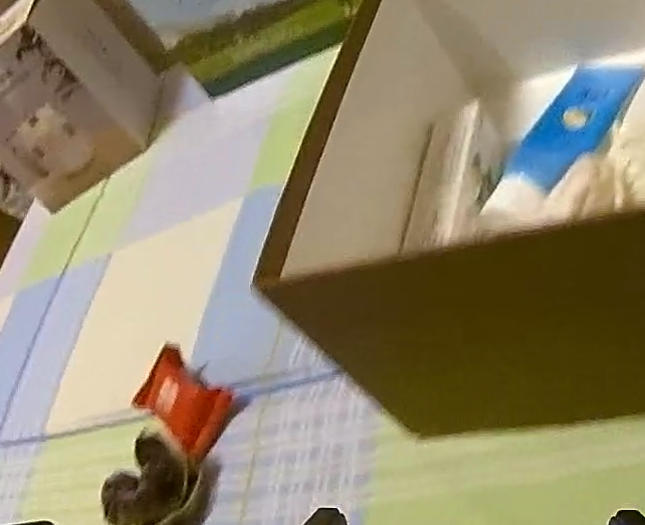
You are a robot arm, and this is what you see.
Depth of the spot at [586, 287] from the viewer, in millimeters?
217

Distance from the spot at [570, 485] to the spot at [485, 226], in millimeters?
136

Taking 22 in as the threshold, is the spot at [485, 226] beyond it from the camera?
nope

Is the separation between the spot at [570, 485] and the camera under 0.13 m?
nope

